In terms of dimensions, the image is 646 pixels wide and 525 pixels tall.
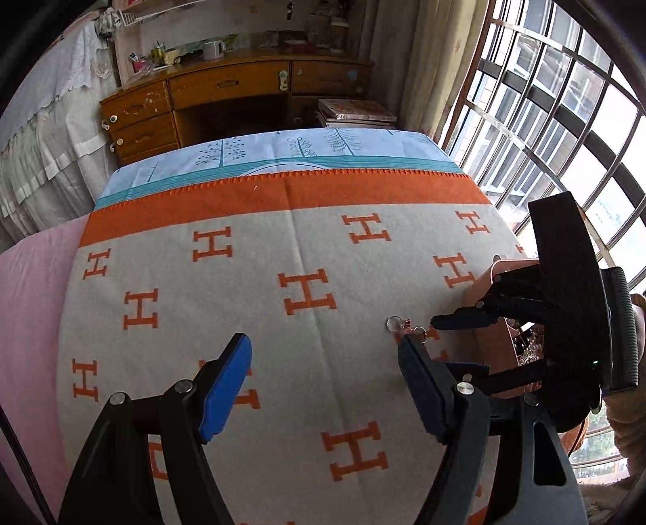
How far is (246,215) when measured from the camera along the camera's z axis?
27.5 centimetres

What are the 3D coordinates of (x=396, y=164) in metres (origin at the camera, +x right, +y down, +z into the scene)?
(0.122, -0.178, 0.365)

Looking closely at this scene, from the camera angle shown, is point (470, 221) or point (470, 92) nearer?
point (470, 221)

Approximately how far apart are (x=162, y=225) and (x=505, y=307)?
36.5cm

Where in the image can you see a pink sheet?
(36,291)

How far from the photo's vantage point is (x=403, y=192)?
1.062 ft

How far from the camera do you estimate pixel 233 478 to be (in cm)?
13.6

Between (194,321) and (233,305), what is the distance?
4.1 centimetres

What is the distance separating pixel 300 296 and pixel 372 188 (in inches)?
7.38

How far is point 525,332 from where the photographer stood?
0.192 m

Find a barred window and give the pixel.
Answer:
(565,121)

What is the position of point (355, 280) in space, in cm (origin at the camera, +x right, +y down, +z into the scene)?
(3.4, 0.6, 24.1)

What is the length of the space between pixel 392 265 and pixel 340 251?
5.7cm

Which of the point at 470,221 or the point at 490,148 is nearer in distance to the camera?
the point at 470,221

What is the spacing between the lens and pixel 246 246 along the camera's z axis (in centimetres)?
25.2

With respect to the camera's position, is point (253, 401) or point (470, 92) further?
point (470, 92)

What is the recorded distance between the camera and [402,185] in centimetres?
33.1

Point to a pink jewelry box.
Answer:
(501, 323)

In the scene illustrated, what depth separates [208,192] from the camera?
0.961ft

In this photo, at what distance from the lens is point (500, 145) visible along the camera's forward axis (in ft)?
1.882

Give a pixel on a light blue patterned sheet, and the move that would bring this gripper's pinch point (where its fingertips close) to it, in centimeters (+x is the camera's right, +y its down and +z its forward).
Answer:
(283, 150), offset (-6.1, -23.3, 23.0)

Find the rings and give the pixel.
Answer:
[404,326]
